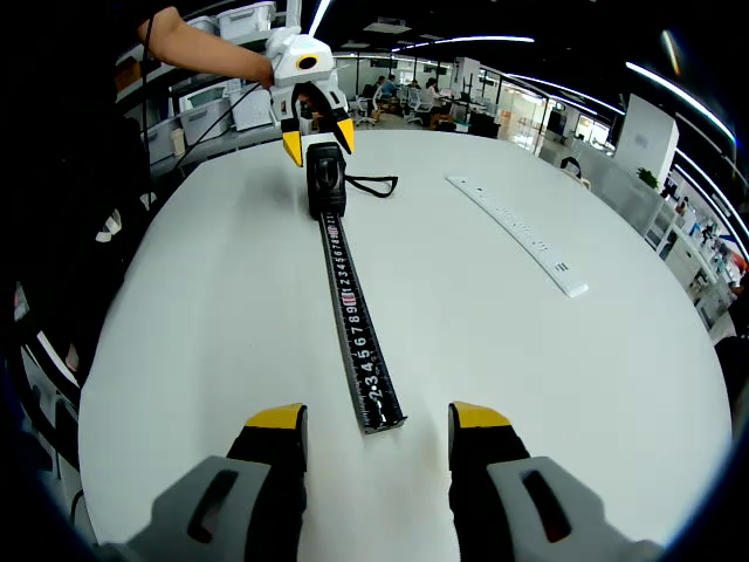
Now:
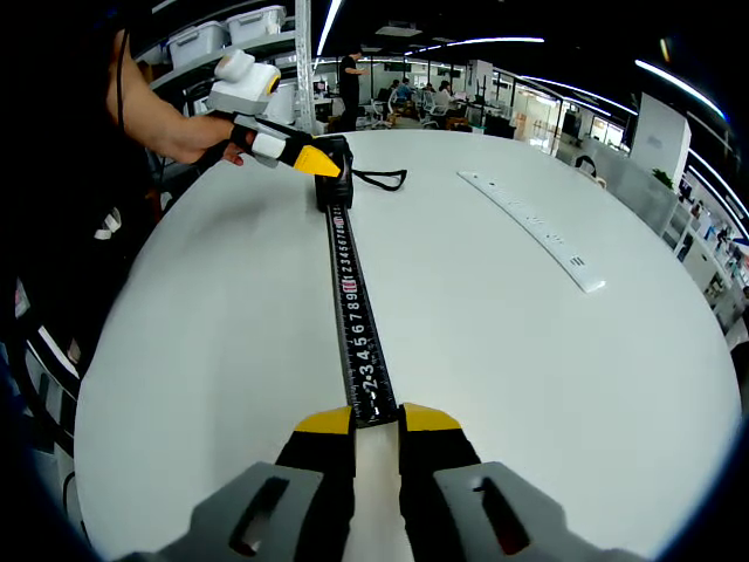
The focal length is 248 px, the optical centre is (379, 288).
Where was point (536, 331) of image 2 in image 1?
[523, 337]
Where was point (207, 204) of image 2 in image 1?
[197, 208]
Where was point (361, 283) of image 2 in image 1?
[359, 296]
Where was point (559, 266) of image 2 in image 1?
[544, 272]
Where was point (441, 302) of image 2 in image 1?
[436, 312]
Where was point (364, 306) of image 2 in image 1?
[364, 319]
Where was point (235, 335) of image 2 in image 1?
[239, 348]
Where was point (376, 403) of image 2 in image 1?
[382, 411]
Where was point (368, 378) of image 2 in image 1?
[373, 389]
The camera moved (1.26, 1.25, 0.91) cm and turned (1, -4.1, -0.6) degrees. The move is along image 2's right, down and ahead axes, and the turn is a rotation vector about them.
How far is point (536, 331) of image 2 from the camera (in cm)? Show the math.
In image 1: (523, 337)
Lens distortion: too large to triangulate
Estimated depth ≈ 16.5 cm
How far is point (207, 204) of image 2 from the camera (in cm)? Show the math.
In image 1: (197, 208)
Lens distortion: too large to triangulate
Estimated depth ≈ 34.3 cm
